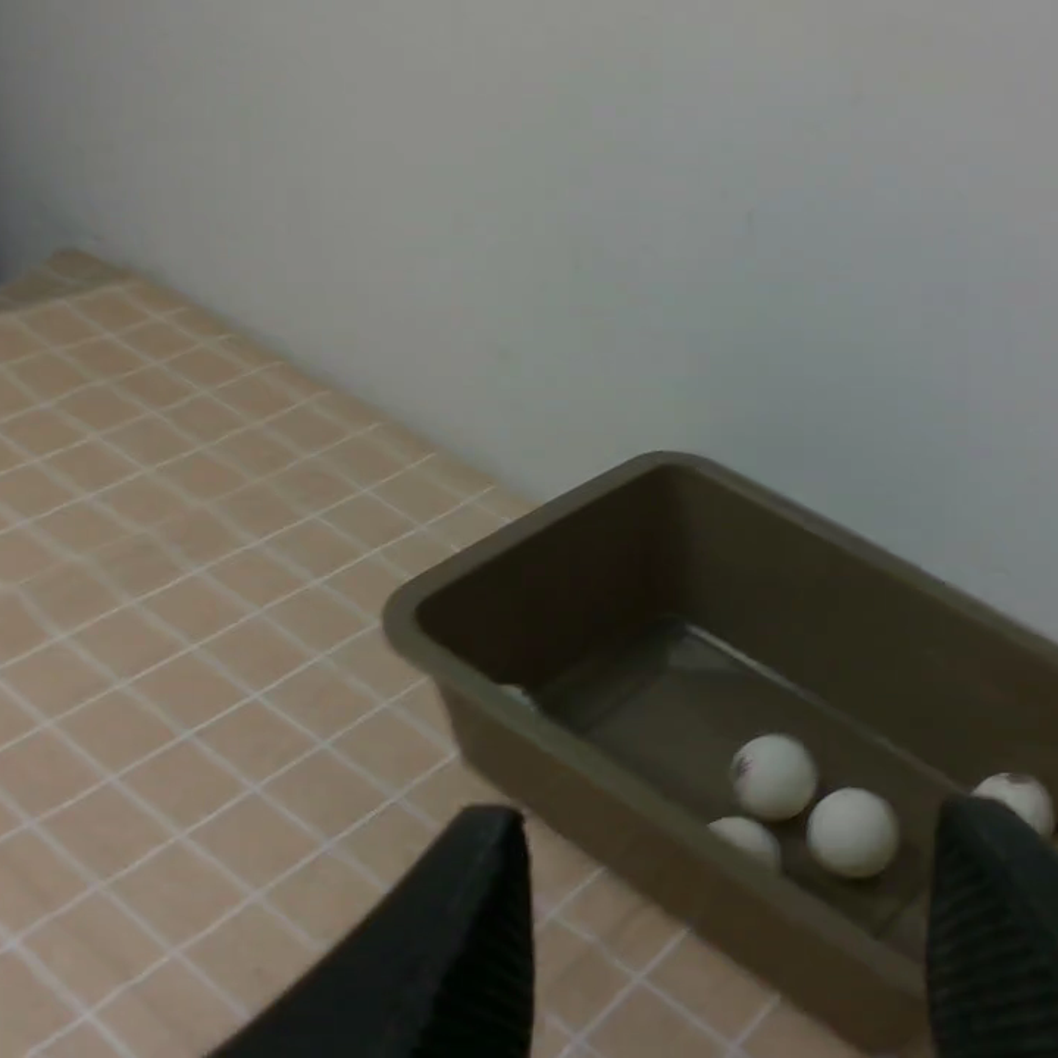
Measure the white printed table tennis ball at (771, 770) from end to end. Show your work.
Actual size: about 3.9 cm
Endpoints: (760, 736), (787, 817)
Size in the image = sqrt((787 - 760)^2 + (817 - 736)^2) = 85 px
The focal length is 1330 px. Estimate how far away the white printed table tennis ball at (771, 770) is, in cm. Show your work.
Depth = focal length * actual size / size in the image = 1330 * 3.9 / 85 = 61.0 cm
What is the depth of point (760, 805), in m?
0.61
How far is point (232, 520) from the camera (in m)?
0.76
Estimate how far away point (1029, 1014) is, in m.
0.09
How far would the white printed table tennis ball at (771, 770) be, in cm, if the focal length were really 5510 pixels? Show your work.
Depth = focal length * actual size / size in the image = 5510 * 3.9 / 85 = 252.8 cm
